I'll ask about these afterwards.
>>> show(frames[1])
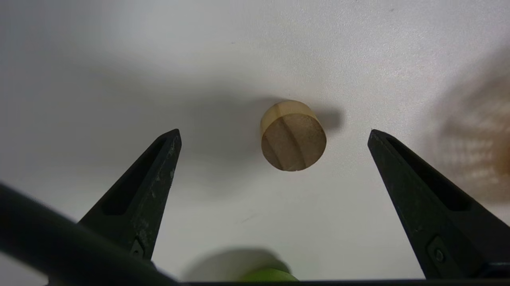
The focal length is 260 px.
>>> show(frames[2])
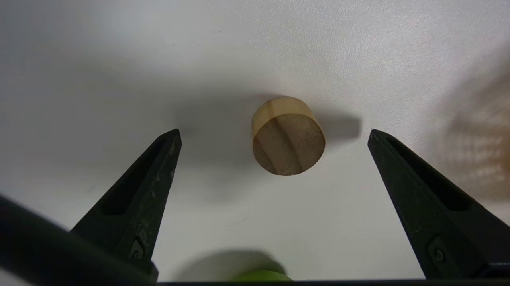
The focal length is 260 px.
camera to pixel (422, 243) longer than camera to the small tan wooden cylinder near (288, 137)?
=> no
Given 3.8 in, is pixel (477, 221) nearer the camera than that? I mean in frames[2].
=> yes
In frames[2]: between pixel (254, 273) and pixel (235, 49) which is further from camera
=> pixel (254, 273)
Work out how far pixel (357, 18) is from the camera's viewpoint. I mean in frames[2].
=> approx. 4.3 in
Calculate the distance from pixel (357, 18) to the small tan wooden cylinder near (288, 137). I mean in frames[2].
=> approx. 2.3 in
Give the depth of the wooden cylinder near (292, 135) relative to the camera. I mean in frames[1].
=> approx. 5.0 in
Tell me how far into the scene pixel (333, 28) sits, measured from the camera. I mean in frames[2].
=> approx. 4.3 in
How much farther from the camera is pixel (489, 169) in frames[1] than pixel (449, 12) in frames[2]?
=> 2.0 in
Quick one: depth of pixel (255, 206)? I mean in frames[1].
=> approx. 6.7 in
